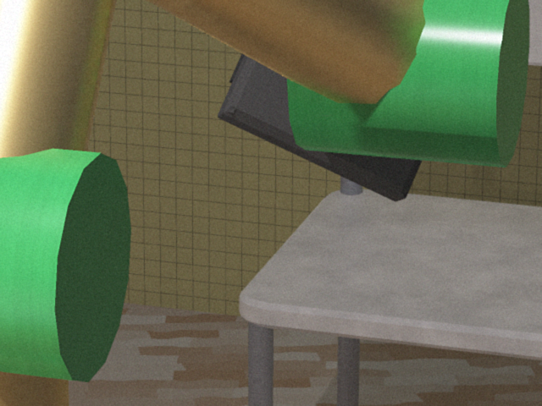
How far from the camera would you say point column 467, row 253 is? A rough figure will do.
2.8 m

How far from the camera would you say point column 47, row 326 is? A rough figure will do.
0.8 m

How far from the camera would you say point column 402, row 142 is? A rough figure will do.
1.0 m

